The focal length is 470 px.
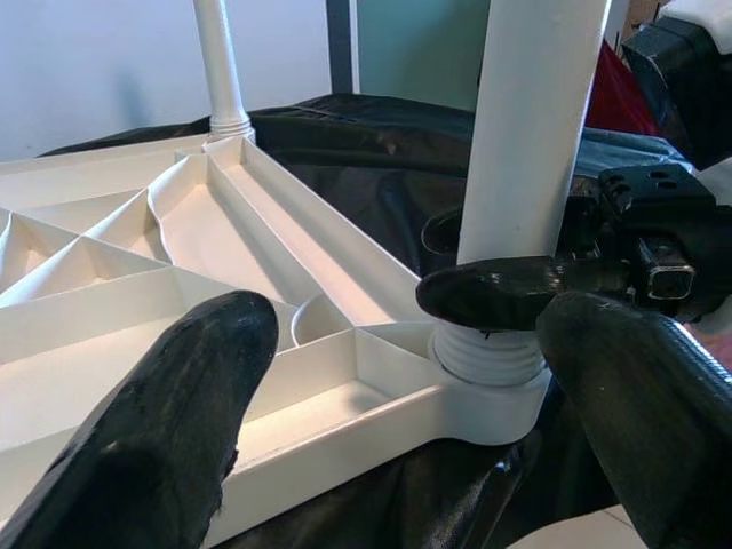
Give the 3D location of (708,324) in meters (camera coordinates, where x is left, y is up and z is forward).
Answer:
(-0.123, -0.020, 0.172)

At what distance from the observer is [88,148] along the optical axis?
572mm

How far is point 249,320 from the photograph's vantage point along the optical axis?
0.089 m

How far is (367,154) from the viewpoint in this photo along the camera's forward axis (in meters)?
0.520

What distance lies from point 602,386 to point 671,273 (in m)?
0.094

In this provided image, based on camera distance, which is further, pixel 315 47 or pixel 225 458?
pixel 315 47

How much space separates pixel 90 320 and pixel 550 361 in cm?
23.9

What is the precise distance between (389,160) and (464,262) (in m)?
0.335

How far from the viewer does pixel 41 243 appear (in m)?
0.314

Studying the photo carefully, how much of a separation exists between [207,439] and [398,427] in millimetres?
136

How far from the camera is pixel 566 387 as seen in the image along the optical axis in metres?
0.093

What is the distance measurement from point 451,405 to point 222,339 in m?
0.145

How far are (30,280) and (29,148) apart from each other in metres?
0.419

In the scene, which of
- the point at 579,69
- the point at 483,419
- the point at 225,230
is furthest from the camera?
the point at 225,230

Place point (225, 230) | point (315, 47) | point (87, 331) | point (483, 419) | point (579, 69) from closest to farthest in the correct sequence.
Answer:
point (579, 69) → point (483, 419) → point (87, 331) → point (225, 230) → point (315, 47)

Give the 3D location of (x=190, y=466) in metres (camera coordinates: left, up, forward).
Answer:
(0.026, -0.027, 0.066)

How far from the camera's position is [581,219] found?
0.189 metres

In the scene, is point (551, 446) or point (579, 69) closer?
point (579, 69)

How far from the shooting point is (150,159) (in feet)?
1.543

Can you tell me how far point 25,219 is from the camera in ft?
1.068

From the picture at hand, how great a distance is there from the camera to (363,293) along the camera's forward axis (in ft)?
0.942

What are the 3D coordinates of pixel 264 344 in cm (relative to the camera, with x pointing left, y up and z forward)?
(2.2, -1.5, 9.5)

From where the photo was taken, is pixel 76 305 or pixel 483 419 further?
pixel 76 305
